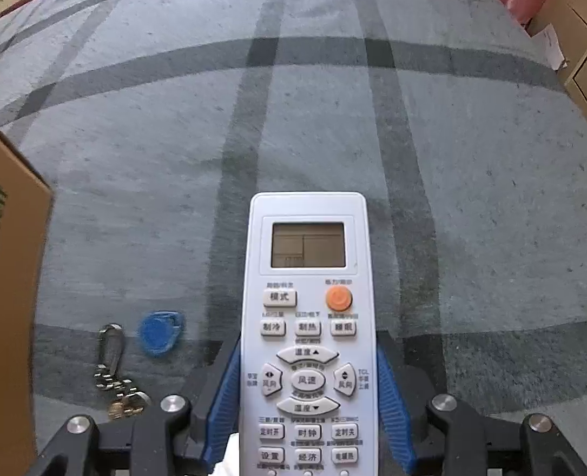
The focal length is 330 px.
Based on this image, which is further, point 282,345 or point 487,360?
point 487,360

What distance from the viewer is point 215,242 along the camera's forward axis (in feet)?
0.699

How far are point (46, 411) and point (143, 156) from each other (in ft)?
0.704

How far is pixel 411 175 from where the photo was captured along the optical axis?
0.225 meters

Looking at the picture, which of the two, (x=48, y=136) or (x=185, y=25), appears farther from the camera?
(x=185, y=25)

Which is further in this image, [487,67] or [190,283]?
[487,67]

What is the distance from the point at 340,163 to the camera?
0.765 ft

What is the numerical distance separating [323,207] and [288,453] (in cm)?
9.4

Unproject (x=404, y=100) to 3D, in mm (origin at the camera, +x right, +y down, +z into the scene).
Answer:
(95, -121, 260)

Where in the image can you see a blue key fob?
(160,333)

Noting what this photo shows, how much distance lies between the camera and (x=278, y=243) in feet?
0.419

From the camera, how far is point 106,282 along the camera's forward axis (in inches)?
8.09

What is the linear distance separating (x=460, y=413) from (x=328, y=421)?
0.045m

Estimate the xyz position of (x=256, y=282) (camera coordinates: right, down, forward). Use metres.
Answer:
(-0.014, 0.016, 0.121)

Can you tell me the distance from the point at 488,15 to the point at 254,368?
0.509 meters

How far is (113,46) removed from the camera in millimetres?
339

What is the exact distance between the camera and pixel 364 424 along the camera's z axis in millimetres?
96

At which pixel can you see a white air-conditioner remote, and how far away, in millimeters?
[309,339], 110 millimeters

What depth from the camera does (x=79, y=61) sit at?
1.102 ft
